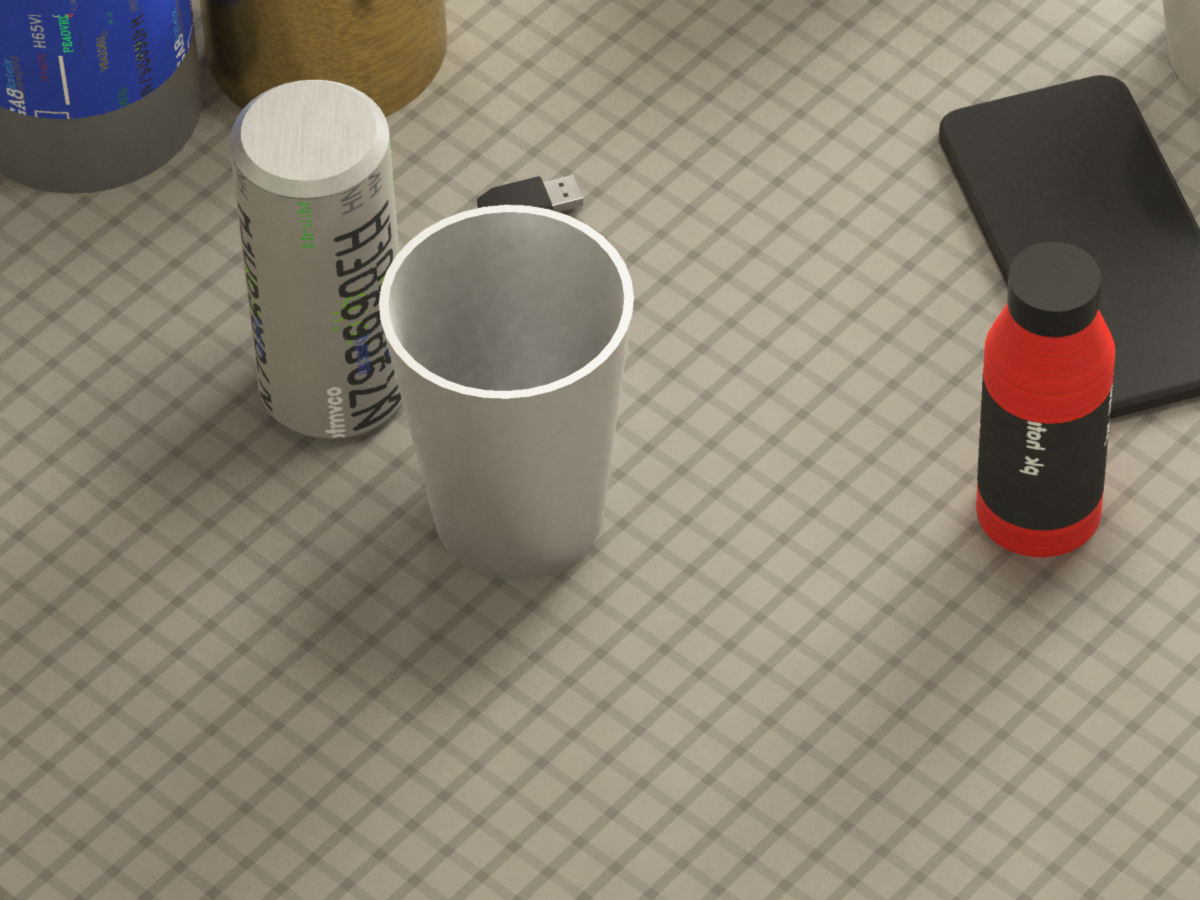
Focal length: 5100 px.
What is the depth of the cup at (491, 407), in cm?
181.6
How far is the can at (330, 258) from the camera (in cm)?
173.3
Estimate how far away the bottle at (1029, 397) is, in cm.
167.3
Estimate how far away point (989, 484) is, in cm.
172.4
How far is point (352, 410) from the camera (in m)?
1.763
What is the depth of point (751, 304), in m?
1.813
